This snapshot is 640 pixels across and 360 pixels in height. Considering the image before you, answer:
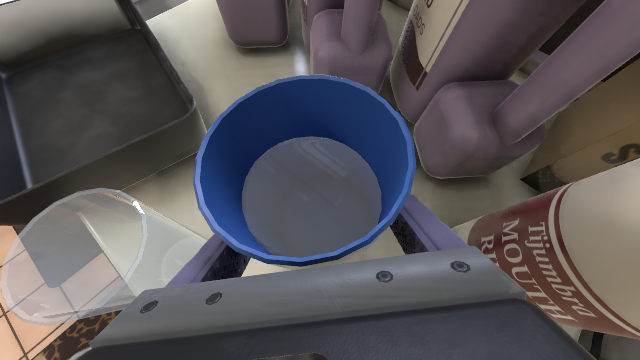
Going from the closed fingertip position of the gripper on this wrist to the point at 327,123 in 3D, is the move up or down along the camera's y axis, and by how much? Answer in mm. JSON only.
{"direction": "up", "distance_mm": 58}

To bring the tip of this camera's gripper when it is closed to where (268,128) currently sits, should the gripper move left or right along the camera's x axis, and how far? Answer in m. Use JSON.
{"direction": "left", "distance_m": 0.033}

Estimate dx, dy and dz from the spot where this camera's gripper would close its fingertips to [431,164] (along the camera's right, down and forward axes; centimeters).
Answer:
(12.7, -3.7, 7.4)

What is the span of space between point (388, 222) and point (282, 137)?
0.333 feet

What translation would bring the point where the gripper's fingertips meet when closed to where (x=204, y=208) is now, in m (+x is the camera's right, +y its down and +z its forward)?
(-0.048, -0.008, -0.091)

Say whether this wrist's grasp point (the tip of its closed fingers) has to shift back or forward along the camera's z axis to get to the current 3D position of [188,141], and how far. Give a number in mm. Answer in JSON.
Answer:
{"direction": "forward", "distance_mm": 76}

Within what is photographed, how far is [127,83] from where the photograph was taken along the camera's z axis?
330 mm

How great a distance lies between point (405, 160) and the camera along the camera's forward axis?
0.328 feet

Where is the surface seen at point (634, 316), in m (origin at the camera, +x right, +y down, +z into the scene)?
(0.141, 0.061, 0.102)

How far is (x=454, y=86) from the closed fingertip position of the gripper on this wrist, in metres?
0.182

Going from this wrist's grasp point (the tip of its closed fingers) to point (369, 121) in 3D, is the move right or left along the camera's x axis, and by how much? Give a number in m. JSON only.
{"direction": "right", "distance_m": 0.028}

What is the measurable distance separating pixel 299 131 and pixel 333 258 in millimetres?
103

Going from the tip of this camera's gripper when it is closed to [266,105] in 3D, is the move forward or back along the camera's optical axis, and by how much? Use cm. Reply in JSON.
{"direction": "back", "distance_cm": 5.2}

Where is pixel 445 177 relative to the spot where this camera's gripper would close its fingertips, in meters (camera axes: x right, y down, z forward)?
(0.148, -0.023, 0.083)

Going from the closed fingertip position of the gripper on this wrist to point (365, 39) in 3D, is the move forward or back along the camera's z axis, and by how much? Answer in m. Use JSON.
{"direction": "forward", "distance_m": 0.052}

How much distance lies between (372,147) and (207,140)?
0.093 metres

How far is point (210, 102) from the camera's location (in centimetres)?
32.5

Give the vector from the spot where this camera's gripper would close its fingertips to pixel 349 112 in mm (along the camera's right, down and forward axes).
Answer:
(18, -60, -49)

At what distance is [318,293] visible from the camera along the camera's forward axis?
0.062m

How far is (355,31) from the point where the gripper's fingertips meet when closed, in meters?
0.178
